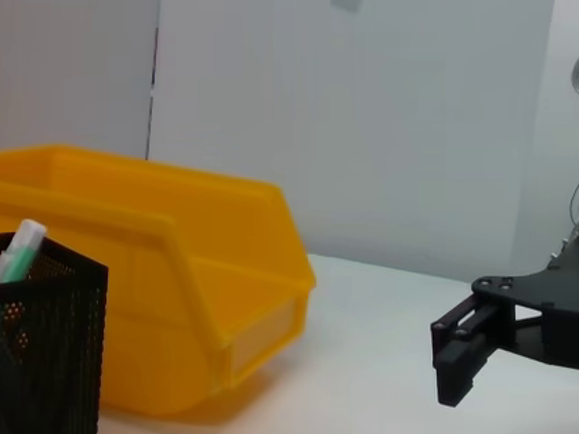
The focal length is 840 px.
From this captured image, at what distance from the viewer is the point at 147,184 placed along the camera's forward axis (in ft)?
1.931

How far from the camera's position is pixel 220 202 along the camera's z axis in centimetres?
57.0

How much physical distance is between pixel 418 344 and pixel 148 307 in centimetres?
25.3

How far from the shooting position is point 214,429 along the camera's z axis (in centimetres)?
47.9

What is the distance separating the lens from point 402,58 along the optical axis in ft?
2.729

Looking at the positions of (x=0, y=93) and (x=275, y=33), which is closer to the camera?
(x=0, y=93)

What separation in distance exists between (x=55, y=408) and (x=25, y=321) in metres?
0.047

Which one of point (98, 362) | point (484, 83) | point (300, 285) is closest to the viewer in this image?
point (98, 362)

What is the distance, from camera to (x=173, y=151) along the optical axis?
0.906 m

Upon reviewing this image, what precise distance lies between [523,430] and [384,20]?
45.4 cm

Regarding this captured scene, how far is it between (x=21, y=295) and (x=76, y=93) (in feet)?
1.429

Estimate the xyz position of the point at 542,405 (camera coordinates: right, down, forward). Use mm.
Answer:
(167, 124, 556)

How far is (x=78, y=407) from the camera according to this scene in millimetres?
388

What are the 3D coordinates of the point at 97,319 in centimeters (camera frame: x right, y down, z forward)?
(-8.6, 4.6, 38.4)

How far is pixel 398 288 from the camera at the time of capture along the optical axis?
0.777 metres

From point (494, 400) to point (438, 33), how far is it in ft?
1.315

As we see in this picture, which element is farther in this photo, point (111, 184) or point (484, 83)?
point (484, 83)

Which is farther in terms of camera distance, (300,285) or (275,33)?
(275,33)

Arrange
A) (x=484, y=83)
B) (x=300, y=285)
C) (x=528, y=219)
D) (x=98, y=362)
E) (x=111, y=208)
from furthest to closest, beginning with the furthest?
1. (x=528, y=219)
2. (x=484, y=83)
3. (x=300, y=285)
4. (x=111, y=208)
5. (x=98, y=362)

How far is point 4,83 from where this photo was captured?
2.165ft

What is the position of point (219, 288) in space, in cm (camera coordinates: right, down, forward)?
(-4.8, 4.8, 57.5)

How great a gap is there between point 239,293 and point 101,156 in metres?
0.141

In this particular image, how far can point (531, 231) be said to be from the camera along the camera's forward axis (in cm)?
246.9
